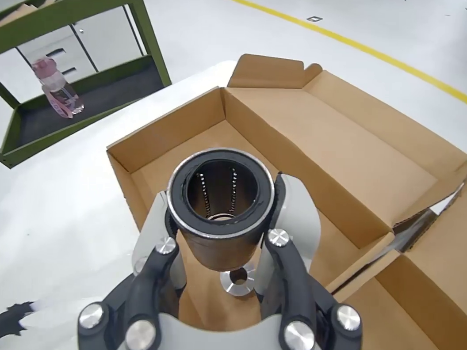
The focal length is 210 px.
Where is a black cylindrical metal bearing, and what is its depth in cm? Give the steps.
Pixel: (218, 235)
Opposite edges: (180, 231), (272, 179)
Apparent size = √((272 - 180)² + (231 - 179)²) = 106 px
Physical size ≈ 5.2 cm
Distance = focal length × physical size / apparent size = 210 × 5.2 / 106 = 10.3 cm
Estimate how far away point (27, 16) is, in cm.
46.7
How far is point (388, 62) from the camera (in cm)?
144.8
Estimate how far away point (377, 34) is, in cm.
169.2
